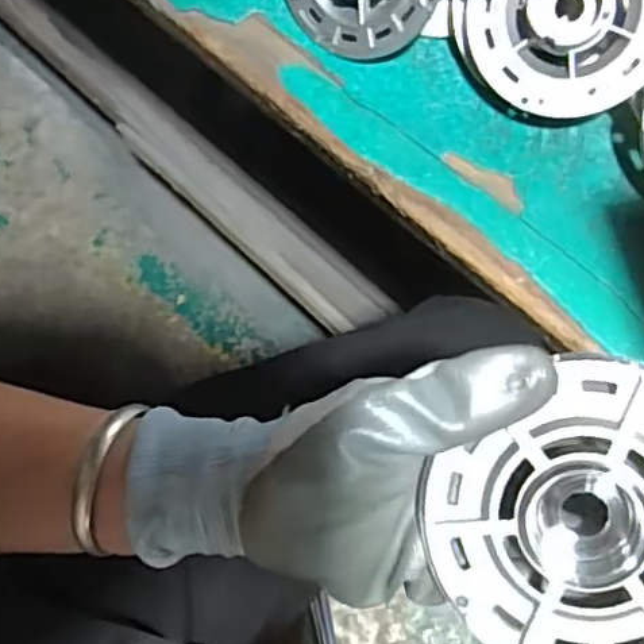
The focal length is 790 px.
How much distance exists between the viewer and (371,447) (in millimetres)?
251

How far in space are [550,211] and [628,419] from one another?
0.215 metres

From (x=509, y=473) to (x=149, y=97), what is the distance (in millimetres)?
899

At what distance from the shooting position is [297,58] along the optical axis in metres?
0.490

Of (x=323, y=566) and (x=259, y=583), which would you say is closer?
(x=323, y=566)

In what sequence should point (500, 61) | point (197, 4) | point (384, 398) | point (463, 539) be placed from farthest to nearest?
point (197, 4) > point (500, 61) > point (463, 539) > point (384, 398)

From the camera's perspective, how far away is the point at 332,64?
48.5 centimetres

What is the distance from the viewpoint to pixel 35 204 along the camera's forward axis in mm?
1277

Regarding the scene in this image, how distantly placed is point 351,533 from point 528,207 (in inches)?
9.80

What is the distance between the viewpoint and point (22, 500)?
302mm

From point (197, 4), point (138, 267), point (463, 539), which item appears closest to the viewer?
point (463, 539)

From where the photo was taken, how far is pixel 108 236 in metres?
1.221

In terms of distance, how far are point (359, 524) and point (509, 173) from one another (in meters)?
0.262

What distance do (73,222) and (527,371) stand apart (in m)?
1.108

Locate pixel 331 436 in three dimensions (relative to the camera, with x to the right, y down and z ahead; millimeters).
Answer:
(3, 37, 256)

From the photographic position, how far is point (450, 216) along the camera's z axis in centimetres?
45.0

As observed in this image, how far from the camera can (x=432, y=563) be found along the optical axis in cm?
27.9

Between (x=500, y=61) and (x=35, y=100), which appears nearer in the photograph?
(x=500, y=61)

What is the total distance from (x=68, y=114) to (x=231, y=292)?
0.400 m

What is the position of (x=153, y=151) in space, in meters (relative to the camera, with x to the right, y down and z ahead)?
(-0.212, -0.215, 1.018)

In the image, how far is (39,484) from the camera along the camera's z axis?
0.301 metres

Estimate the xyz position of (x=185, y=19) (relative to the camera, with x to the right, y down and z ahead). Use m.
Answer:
(-0.086, -0.192, 0.509)

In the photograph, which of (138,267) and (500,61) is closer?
(500,61)
